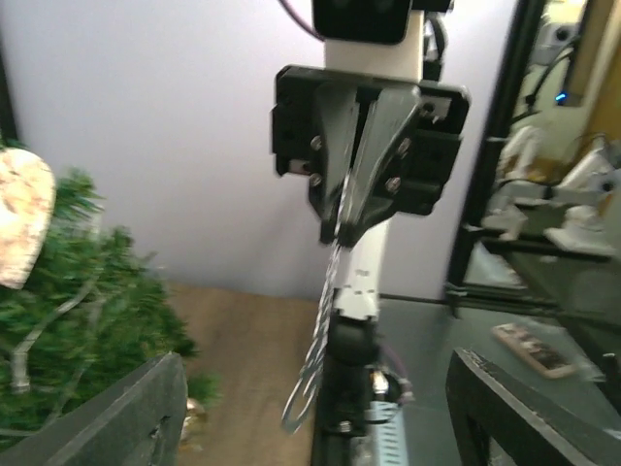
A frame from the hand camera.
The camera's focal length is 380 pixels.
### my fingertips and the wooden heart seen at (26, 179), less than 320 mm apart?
Yep

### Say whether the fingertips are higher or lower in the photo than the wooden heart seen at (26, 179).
Lower

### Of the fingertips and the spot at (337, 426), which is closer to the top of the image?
The fingertips

